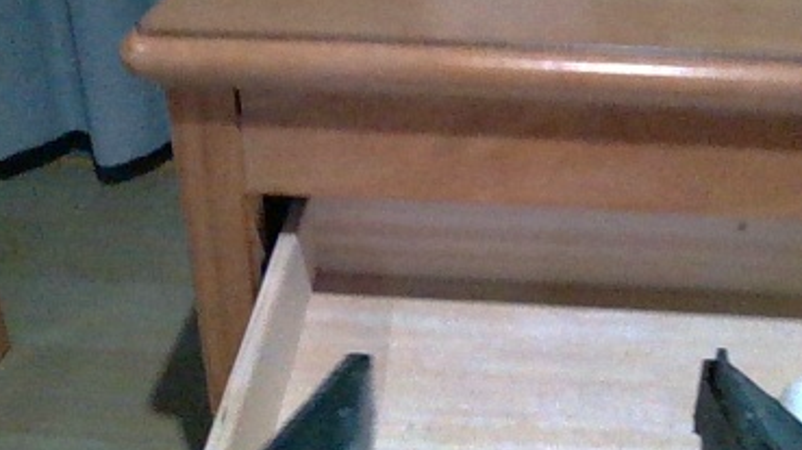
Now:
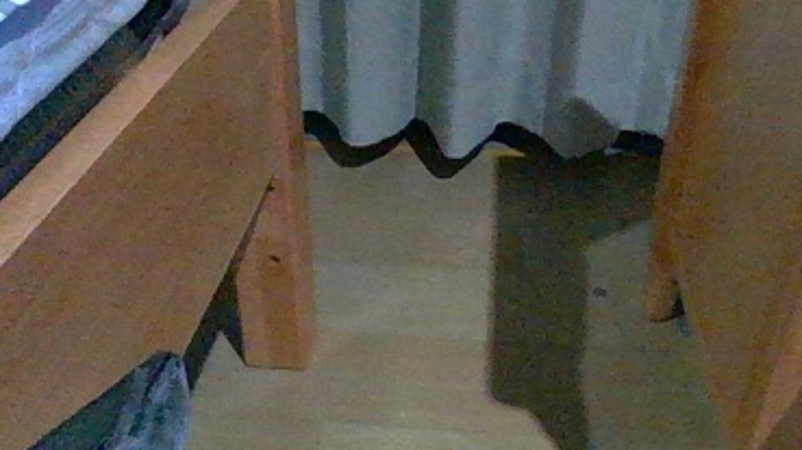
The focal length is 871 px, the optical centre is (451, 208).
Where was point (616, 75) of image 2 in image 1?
hidden
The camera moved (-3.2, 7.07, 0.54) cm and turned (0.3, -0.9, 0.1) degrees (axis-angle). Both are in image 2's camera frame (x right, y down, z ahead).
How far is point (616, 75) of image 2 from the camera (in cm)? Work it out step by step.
Match in image 1: hidden, so can't triangulate
Depth ≈ 108.6 cm
